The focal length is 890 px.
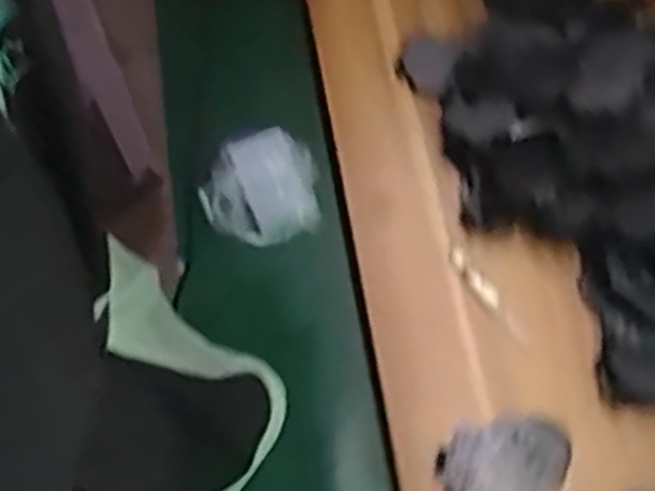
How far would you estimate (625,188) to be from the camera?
858mm

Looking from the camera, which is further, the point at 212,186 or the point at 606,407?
the point at 212,186

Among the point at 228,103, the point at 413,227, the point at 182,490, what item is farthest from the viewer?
the point at 228,103

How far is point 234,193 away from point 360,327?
19.5cm

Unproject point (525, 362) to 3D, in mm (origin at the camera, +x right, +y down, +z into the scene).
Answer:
(181, 107, 820)

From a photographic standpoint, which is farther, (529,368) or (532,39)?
(532,39)

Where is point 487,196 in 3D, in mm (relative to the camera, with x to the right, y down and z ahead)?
(156, -47, 868)

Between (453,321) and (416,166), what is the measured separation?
0.173 metres

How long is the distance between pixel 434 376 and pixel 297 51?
1.294 ft

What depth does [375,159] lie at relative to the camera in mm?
928

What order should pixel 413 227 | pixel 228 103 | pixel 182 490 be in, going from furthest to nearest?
pixel 228 103
pixel 413 227
pixel 182 490

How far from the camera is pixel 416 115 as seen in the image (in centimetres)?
94.1

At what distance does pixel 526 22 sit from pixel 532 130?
0.129 m

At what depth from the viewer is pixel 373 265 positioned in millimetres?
881

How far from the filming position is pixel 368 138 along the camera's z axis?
3.076 ft

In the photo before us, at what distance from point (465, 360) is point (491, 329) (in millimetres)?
40

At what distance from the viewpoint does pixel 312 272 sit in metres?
0.896

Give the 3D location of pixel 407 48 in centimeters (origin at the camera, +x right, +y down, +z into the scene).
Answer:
(8.6, -21.1, 95.4)

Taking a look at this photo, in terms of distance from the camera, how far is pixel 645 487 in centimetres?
76.3

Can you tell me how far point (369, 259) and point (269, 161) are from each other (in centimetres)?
14.9

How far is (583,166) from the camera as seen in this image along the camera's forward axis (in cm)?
87.7

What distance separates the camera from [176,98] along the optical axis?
100.4cm

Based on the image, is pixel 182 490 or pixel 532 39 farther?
pixel 532 39
